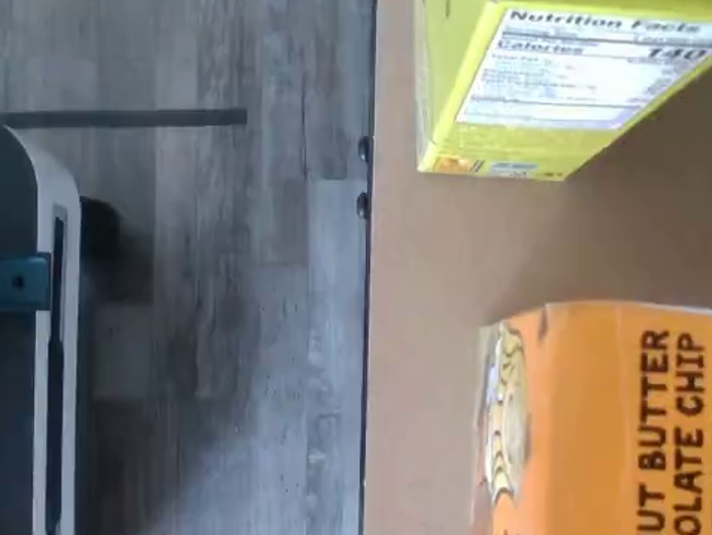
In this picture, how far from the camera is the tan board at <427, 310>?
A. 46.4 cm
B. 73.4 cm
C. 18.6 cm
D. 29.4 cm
D. 29.4 cm
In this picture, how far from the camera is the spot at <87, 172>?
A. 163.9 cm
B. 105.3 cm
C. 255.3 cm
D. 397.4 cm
B. 105.3 cm
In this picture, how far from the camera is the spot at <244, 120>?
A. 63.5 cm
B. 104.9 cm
B. 104.9 cm
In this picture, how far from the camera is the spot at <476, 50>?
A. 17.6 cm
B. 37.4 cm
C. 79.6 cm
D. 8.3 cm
A. 17.6 cm
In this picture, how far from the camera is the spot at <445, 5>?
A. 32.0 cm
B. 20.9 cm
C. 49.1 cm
B. 20.9 cm
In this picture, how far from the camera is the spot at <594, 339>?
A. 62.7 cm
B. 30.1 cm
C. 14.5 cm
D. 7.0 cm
C. 14.5 cm
